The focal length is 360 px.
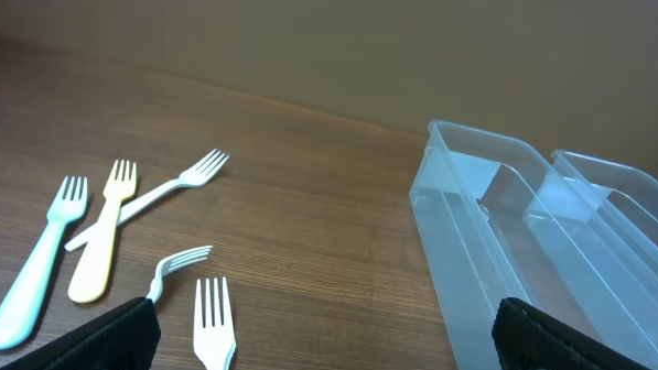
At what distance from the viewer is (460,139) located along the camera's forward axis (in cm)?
41.8

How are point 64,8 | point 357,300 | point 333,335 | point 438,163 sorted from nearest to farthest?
point 333,335 < point 357,300 < point 438,163 < point 64,8

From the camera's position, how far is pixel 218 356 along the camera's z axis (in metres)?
0.230

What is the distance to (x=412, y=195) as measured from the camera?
1.438ft

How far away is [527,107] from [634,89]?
162mm

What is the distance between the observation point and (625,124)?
60.3 centimetres

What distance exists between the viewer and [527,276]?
378 mm

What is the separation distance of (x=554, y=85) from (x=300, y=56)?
409mm

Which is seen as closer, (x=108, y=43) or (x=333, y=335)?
(x=333, y=335)

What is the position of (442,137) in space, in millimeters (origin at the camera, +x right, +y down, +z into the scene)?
(131, -55, 411)

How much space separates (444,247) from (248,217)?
189mm

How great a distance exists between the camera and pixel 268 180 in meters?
0.410

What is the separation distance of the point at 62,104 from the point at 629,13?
773mm

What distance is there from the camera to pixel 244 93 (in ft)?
1.941

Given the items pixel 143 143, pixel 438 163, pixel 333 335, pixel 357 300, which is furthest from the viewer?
pixel 143 143

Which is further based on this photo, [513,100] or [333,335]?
[513,100]

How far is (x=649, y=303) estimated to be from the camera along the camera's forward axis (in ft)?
1.162

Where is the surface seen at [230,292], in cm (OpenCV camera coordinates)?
(-7.6, 8.3, 27.7)

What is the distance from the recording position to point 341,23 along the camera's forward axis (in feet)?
1.747

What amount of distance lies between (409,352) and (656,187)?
38.0cm

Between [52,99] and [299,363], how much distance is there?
17.35 inches

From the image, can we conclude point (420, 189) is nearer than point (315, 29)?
Yes

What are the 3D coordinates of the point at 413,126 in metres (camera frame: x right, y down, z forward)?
(0.147, -0.102, 0.621)
